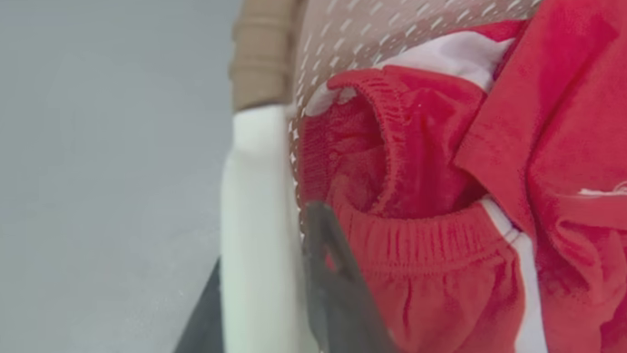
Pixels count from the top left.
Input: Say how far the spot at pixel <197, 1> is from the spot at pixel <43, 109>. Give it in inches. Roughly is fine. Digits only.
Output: 5
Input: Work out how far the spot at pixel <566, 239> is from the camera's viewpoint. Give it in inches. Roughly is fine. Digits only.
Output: 7
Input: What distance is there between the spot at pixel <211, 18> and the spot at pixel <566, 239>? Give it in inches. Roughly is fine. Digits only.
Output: 10
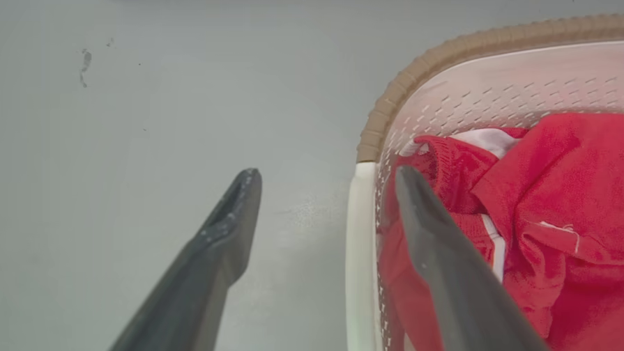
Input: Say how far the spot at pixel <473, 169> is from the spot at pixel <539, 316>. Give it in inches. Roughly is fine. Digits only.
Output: 4
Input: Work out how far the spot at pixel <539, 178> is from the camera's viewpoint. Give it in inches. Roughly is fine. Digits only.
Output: 9
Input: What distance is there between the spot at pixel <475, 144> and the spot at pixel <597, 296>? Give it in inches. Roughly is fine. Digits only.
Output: 5
